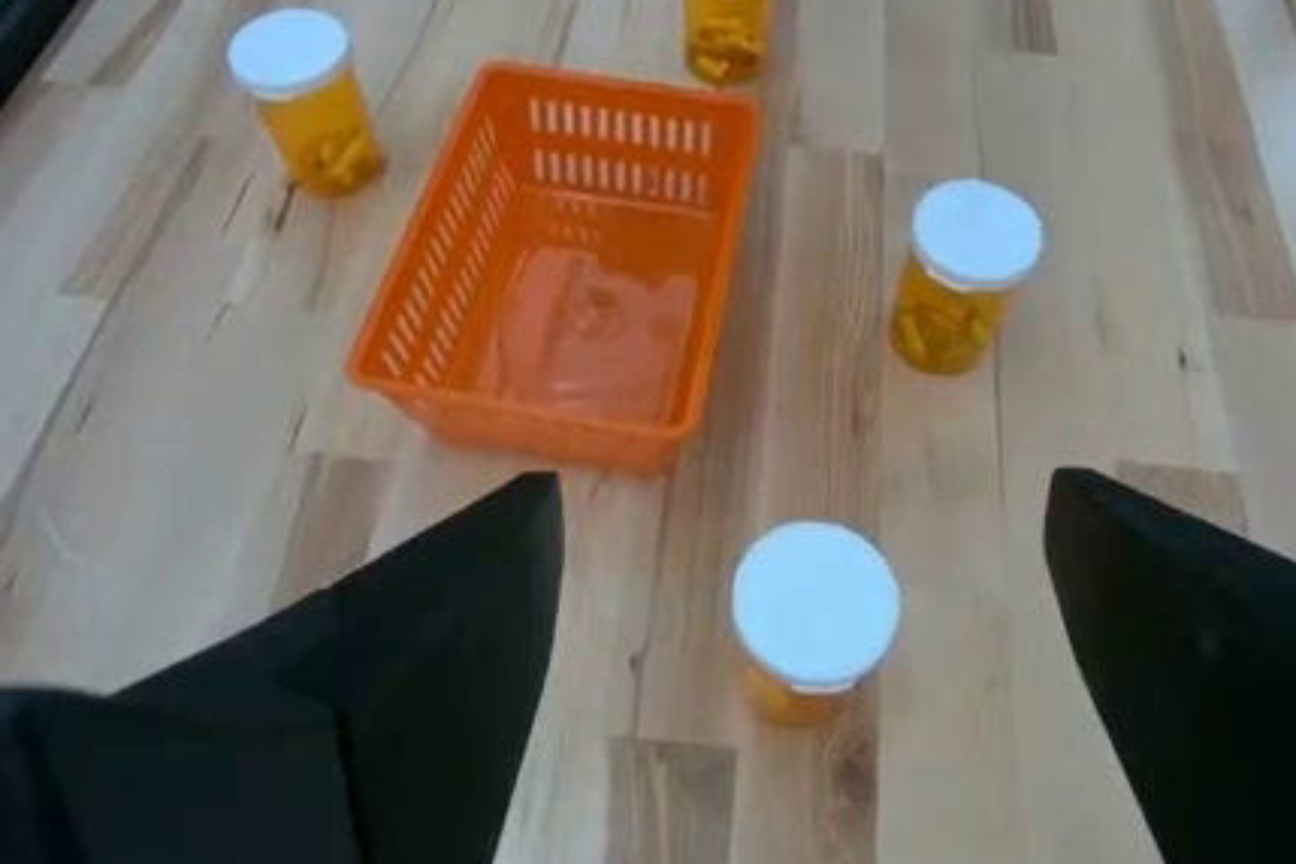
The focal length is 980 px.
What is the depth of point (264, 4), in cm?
48.7
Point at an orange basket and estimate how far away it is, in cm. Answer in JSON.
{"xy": [548, 315], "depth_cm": 38.9}
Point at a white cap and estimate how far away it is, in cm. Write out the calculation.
Pixel: (817, 590)
Edges: (732, 607), (898, 607)
Apparent size = 898 - 732 = 166 px
Actual size ~ 4.5 cm
Depth = focal length * actual size / apparent size = 980 * 4.5 / 166 = 26.6 cm
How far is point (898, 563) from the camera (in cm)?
33.9
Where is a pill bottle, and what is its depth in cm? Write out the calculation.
Pixel: (291, 67)
Edges: (269, 12), (357, 188)
Apparent size = sqrt((357 - 269)**2 + (188 - 12)**2) = 197 px
Actual size ~ 7.6 cm
Depth = focal length * actual size / apparent size = 980 * 7.6 / 197 = 37.8 cm
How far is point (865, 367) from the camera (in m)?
0.383
